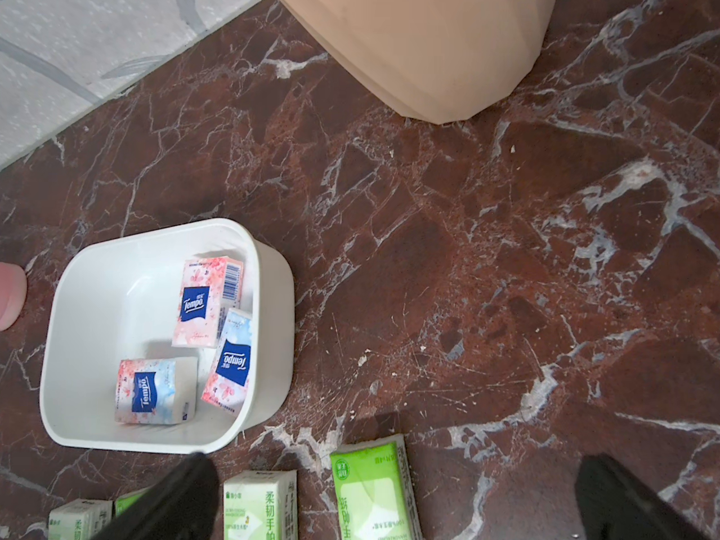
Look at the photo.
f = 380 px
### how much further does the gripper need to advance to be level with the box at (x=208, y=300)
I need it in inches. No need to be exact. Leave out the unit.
9

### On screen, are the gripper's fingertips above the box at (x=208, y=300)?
no

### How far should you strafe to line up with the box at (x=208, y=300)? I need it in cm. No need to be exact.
17 left

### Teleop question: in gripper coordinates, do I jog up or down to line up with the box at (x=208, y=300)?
down

